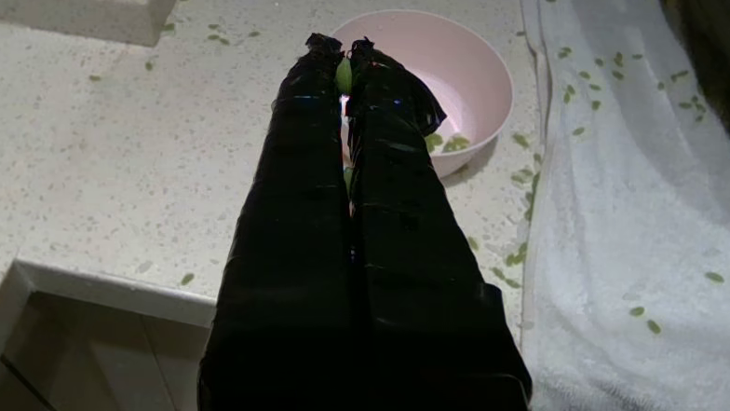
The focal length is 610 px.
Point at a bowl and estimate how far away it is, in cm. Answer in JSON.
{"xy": [446, 53], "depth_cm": 40.2}
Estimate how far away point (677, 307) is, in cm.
31.8
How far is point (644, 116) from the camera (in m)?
0.404
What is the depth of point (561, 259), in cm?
33.3
